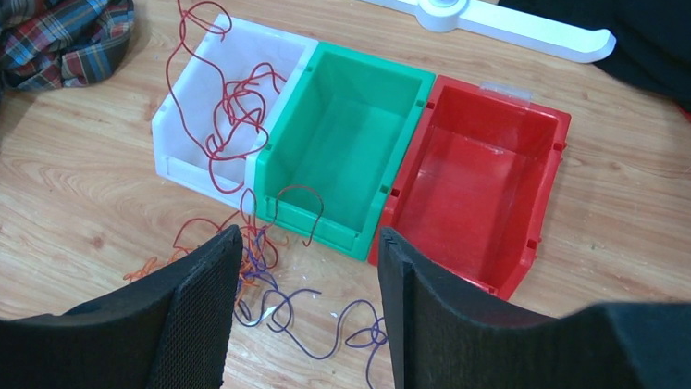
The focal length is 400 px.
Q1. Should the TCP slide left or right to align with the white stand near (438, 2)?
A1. Right.

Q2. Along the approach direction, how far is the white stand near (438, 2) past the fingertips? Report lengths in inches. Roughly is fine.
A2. Around 15 inches.

